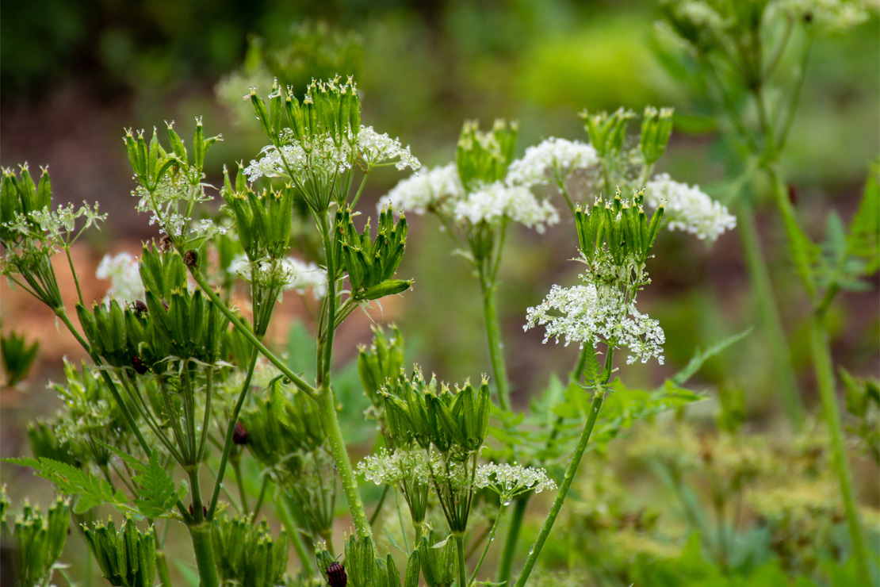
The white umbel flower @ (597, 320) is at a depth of 15.7 in.
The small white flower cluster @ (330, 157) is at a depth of 16.4 in.
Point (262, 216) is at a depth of 16.6 in.
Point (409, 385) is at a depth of 16.4 in.
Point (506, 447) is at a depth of 20.9 in.
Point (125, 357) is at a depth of 16.9 in.
